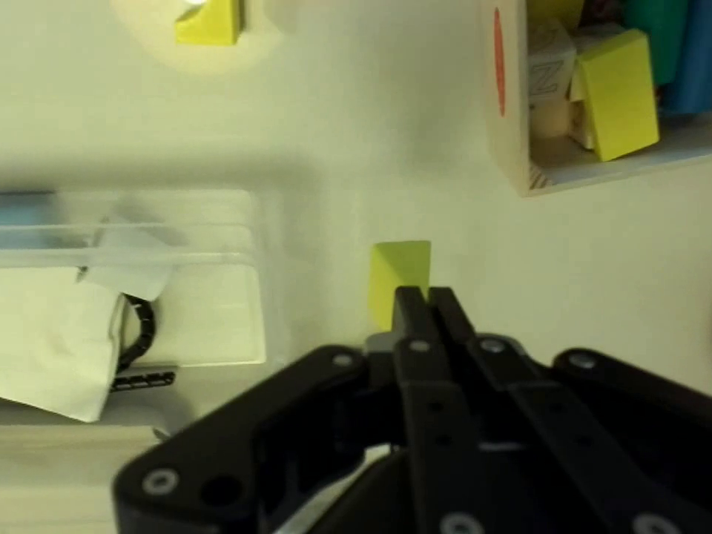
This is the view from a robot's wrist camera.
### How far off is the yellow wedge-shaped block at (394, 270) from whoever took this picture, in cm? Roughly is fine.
Approximately 20 centimeters.

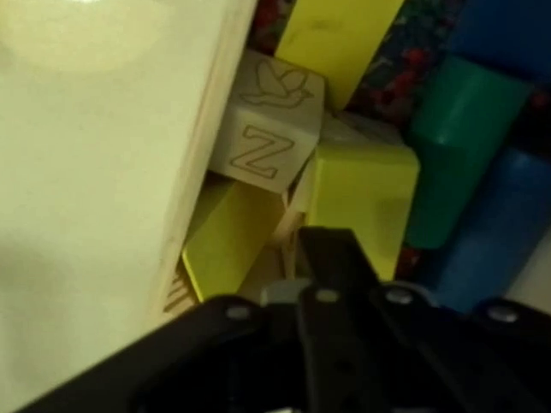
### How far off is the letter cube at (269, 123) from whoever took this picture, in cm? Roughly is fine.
Approximately 18 centimeters.

